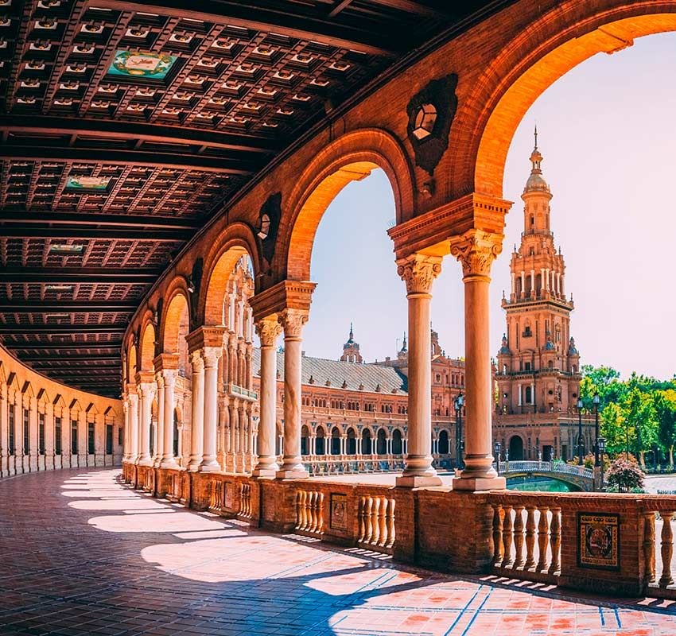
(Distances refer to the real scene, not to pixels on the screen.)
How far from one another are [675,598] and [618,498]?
1.00m

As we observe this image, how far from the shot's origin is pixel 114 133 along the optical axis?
14.2 meters

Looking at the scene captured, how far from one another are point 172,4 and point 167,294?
52.0 feet

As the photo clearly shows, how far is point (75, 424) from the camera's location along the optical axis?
2539 inches

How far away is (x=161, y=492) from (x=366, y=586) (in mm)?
17151

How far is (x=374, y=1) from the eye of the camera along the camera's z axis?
10.3 meters

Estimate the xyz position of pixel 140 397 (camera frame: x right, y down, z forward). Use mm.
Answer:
(-7190, 2908, 31531)

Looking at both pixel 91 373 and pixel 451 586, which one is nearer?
pixel 451 586

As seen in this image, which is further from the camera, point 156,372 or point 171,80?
point 156,372

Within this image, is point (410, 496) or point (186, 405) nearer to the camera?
point (410, 496)

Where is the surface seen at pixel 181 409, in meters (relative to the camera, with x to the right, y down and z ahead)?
(-10.42, 6.13, 57.81)

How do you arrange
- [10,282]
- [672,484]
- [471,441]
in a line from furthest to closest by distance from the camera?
1. [672,484]
2. [10,282]
3. [471,441]

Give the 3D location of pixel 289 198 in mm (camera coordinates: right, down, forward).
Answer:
(-881, -2156, 15609)

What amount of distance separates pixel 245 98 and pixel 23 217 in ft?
25.5

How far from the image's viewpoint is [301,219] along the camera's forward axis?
1538 cm

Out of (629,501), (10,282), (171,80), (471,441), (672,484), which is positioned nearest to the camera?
(629,501)

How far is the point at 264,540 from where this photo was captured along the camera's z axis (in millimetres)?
13680

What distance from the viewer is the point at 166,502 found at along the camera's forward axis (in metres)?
23.2

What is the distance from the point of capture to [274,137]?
50.5ft

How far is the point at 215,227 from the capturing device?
20.2 m

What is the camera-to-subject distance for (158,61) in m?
12.1

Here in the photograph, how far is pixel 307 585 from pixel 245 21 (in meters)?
6.61

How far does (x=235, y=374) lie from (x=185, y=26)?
201 feet
